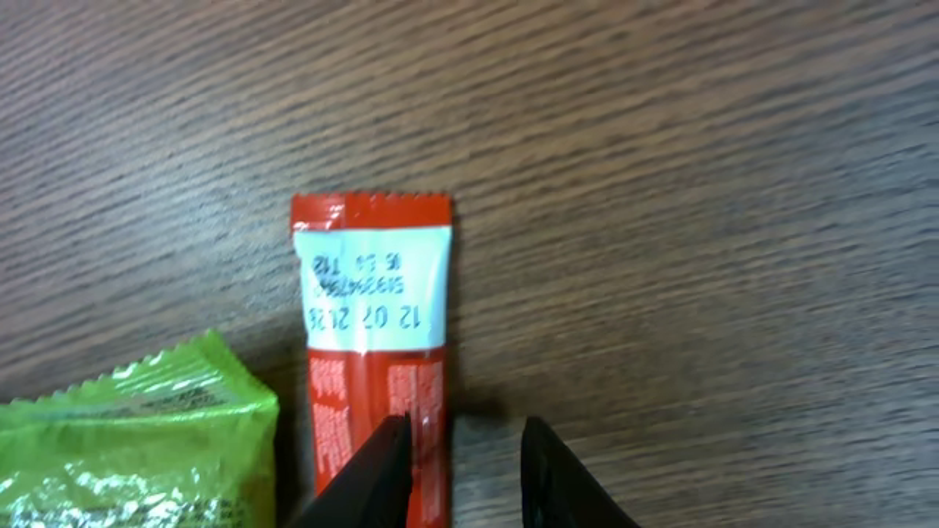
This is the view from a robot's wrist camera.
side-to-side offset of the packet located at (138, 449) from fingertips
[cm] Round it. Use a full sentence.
The lateral offset of the packet located at (138, 449) from the gripper fingertips is 7 cm left.
